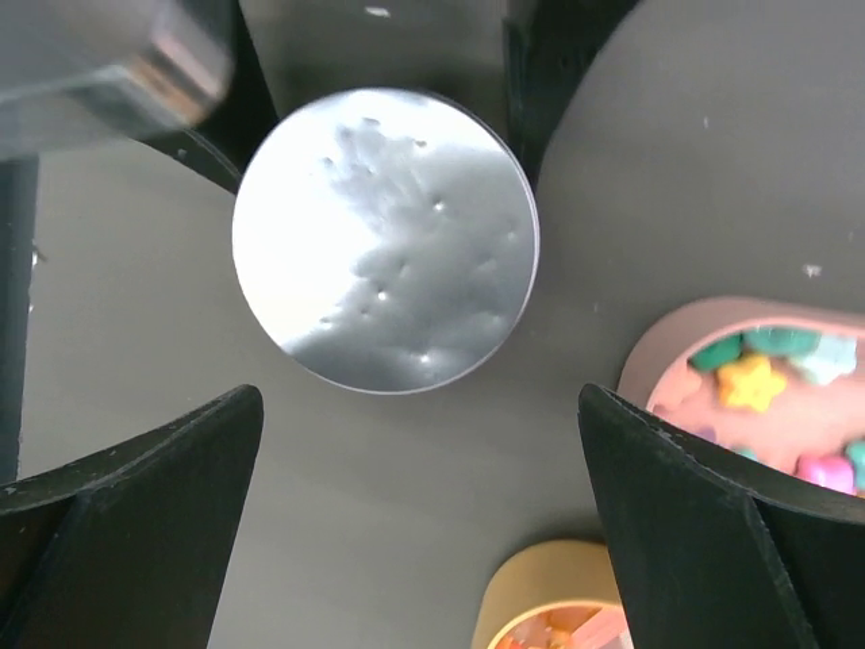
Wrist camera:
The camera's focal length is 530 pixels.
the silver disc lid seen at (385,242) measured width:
0.082 m
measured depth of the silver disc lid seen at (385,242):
0.139 m
